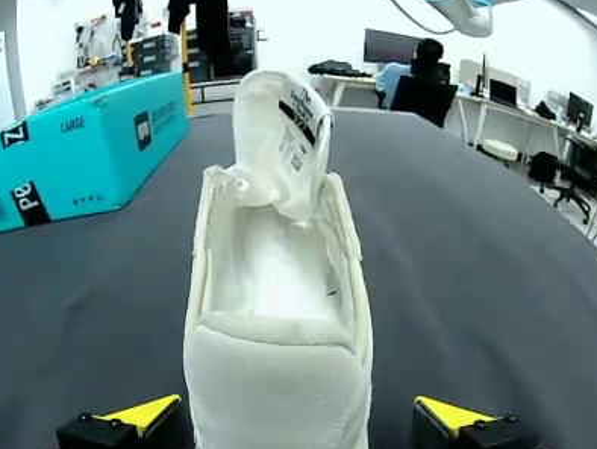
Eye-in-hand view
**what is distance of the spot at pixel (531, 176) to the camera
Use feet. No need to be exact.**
10 ft.

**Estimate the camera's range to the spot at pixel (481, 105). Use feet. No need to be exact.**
9 ft.

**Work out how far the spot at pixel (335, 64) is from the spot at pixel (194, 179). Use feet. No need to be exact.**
9 ft.

